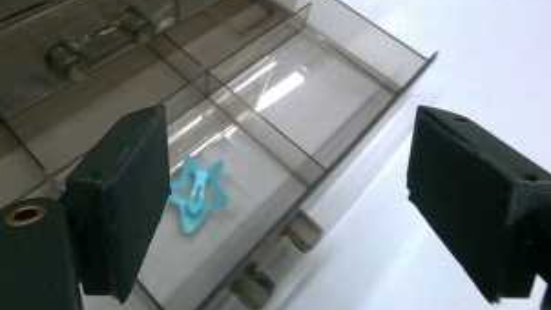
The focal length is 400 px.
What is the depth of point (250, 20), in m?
0.217
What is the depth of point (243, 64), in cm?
19.8
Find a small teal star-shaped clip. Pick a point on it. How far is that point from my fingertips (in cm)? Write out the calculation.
Where the fingertips would meet: pixel (289, 134), depth ≈ 11.4 cm
Small teal star-shaped clip: pixel (194, 206), depth ≈ 14.7 cm
Forward = object depth − fingertip depth = 14.7 − 11.4 = 3.3 cm
Right of the fingertips ≈ -3.2 cm
Down from the fingertips ≈ 2.9 cm
Distance = √(forward² + right² + down²) = √(3.3² + (-3.2)² + 2.9²) = 5.4 cm
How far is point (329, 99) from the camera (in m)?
0.192
